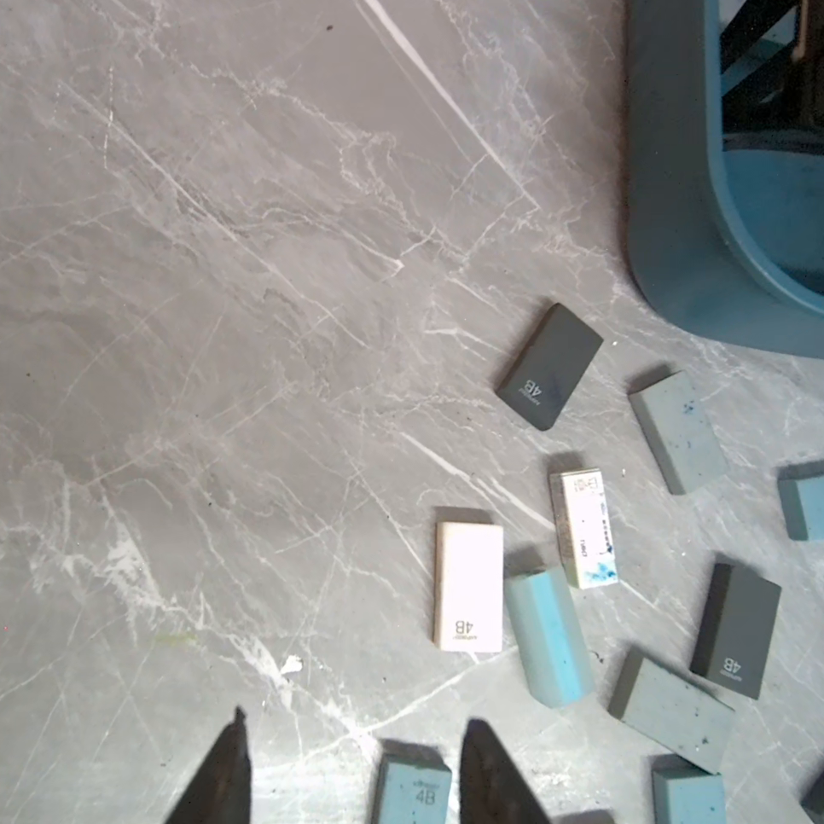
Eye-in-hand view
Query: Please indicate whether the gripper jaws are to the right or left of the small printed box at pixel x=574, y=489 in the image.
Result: left
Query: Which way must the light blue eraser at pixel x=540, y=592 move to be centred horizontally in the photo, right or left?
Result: left
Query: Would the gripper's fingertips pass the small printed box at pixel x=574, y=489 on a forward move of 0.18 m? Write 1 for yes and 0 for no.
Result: 1
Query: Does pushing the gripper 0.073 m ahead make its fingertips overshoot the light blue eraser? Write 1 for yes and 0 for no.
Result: 0
